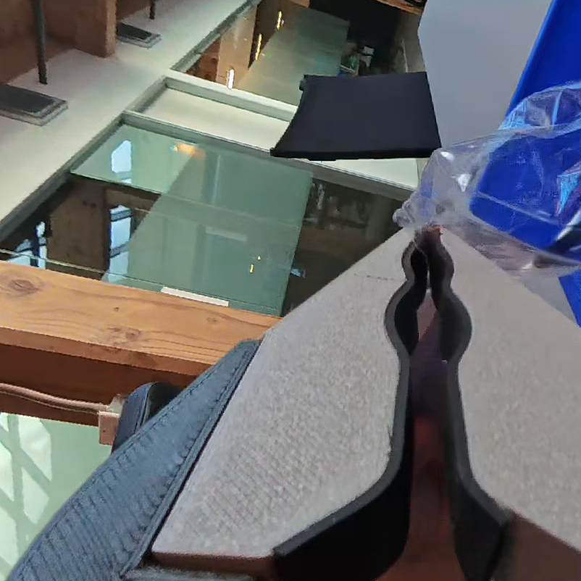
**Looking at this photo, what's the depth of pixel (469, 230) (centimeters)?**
roughly 12.7 cm

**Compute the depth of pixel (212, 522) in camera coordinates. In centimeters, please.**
roughly 7.2 cm

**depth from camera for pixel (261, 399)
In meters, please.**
roughly 0.088 m

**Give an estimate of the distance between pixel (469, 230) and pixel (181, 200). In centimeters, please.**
roughly 423.9 cm

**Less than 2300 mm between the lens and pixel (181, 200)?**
no

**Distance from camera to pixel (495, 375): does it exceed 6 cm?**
yes

